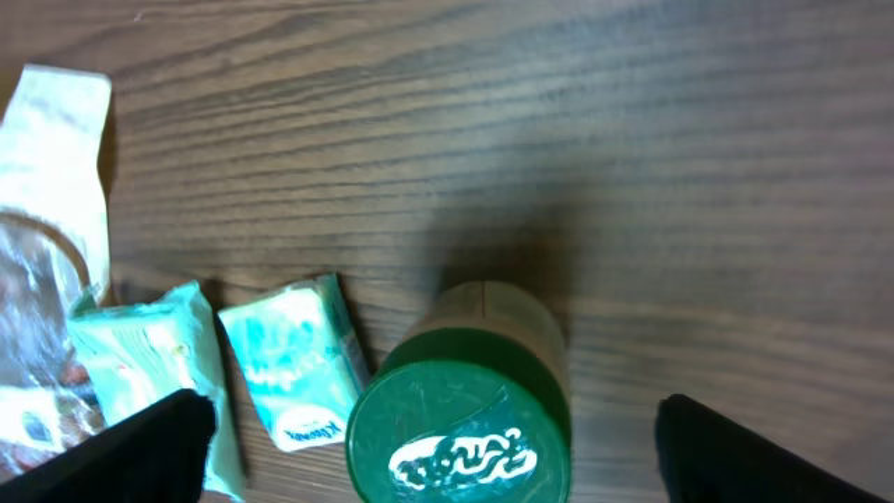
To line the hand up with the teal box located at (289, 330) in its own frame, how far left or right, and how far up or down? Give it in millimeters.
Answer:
67 millimeters left, 42 millimeters down
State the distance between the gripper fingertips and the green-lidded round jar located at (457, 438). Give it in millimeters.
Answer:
33 millimeters
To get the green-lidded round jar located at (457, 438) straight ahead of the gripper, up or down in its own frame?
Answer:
down
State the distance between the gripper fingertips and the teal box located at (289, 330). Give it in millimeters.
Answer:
121 millimeters
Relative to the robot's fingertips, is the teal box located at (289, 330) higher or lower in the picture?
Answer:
higher
